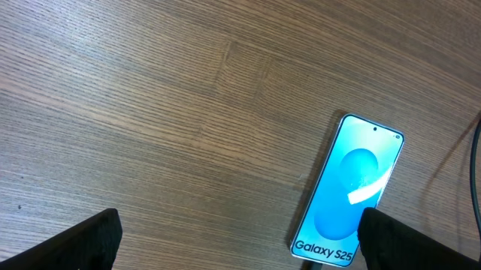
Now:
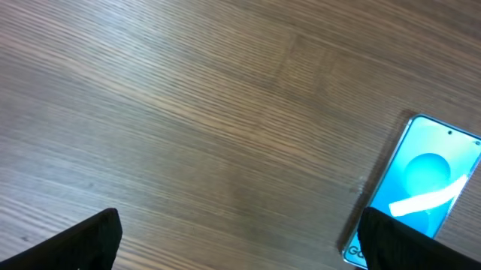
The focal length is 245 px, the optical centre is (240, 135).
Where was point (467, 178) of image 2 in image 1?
[391, 168]
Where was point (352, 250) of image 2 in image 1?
[299, 244]
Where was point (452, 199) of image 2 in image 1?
[381, 189]
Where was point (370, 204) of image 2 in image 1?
[311, 199]
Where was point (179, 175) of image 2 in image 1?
[121, 188]
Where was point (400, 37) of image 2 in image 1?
[327, 42]
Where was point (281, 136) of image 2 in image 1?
[223, 141]
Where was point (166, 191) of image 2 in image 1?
[107, 206]
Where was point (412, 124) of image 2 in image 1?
[343, 123]
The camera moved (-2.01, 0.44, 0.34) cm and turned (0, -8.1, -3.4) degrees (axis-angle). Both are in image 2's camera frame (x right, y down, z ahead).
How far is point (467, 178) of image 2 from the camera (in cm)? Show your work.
Same point in image 1: (391, 168)
Lens distortion: small
Corrected for the turn = (391, 168) rotated by (0, 8.1, 3.4) degrees = (441, 182)
Shift in x = 441 − 467 = -26 px
Pixels from centre = 441 − 240 = 201 px
Depth = (focal length × move right − pixels from centre × move ahead) ÷ shift = (245 × (-2.01) − 201 × 0.34) ÷ (-26) = (-492.45 − 68.34) ÷ (-26) = -560.79 ÷ (-26) = 21.6 cm
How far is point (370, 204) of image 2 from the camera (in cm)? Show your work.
Same point in image 1: (311, 199)
Lens distortion: small
Corrected for the turn = (311, 199) rotated by (0, 8.1, 3.4) degrees = (346, 208)
Shift in x = 346 − 370 = -24 px
Pixels from centre = 346 − 240 = 106 px
Depth = (focal length × move right − pixels from centre × move ahead) ÷ shift = (245 × (-2.01) − 106 × 0.34) ÷ (-24) = (-492.45 − 36.04) ÷ (-24) = -528.49 ÷ (-24) = 22.0 cm
